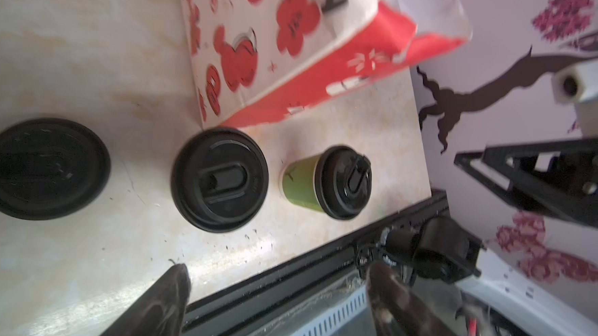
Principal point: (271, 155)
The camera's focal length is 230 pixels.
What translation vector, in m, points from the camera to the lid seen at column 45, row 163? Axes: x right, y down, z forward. (-0.206, 0.012, 0.203)
